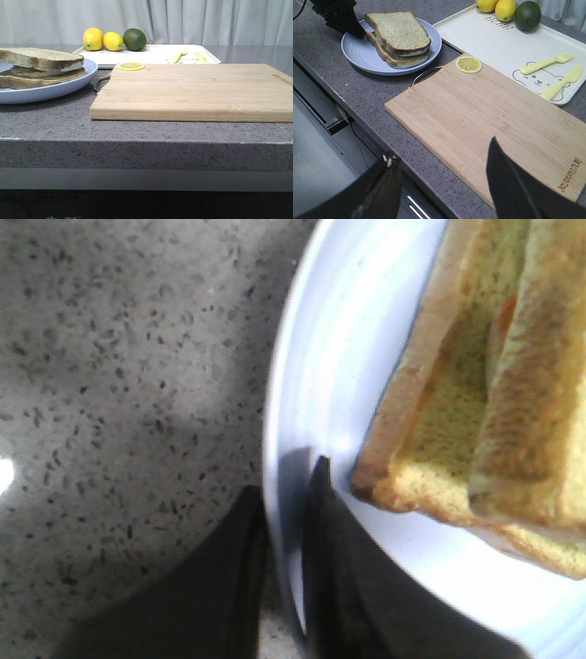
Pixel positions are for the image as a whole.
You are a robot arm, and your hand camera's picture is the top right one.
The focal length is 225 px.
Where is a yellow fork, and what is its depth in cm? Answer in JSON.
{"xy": [540, 66], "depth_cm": 52.2}
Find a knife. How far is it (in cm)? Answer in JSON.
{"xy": [562, 82], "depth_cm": 49.7}
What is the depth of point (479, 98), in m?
0.438
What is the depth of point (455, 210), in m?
0.317
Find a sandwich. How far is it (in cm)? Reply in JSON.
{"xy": [399, 43], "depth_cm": 47.5}
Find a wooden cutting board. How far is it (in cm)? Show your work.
Position in the image: (485, 118)
Edge pixels: (409, 89), (581, 190)
Apparent span = sqrt((581 - 409)^2 + (190 - 89)^2) = 199 px
Real span ≈ 32.8 cm
Depth = focal length * real span / apparent span = 225 * 32.8 / 199 = 37.1 cm
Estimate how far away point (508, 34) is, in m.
0.617
